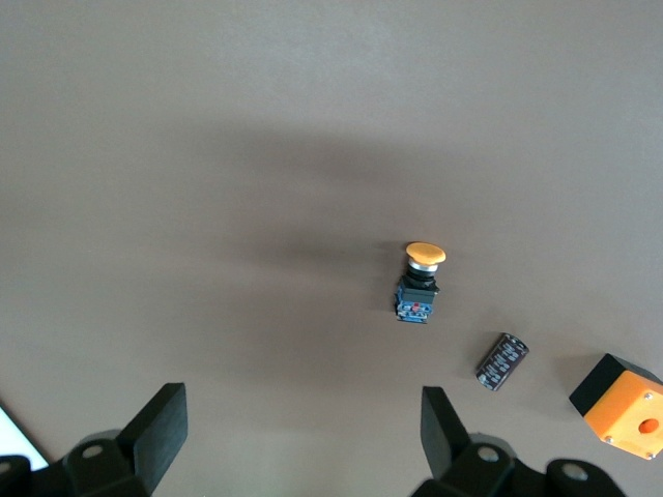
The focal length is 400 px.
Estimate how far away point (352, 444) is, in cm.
51.3
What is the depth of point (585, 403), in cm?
46.4
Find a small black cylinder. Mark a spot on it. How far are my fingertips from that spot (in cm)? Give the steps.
Where the fingertips would meet: at (307, 396), depth ≈ 16.4 cm
Small black cylinder: at (502, 360), depth ≈ 44.0 cm
Ahead = object depth − fingertip depth = 44.0 − 16.4 = 27.6 cm
Right of the fingertips ≈ 19.7 cm
Down from the fingertips ≈ 6.2 cm
Total distance = √(ahead² + right² + down²) = √(27.6² + 19.7² + 6.2²) = 34.5 cm
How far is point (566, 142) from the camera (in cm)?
37.7
